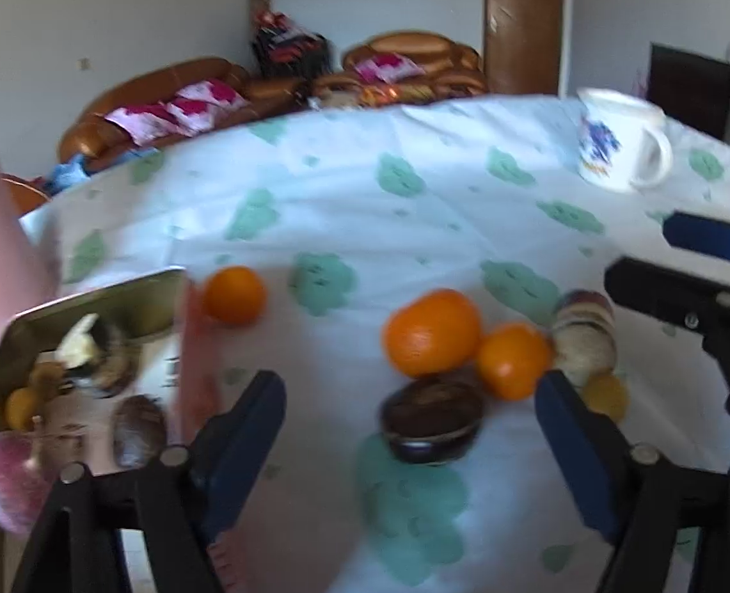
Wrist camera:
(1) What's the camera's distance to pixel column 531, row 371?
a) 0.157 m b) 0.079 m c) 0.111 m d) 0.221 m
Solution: a
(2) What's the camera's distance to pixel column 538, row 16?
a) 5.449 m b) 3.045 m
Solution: b
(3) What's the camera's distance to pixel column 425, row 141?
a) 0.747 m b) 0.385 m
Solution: b
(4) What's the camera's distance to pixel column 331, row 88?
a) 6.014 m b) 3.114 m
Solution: b
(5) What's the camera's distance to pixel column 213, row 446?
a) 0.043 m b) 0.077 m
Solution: b
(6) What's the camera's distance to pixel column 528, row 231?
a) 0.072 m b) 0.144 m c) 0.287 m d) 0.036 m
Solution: c
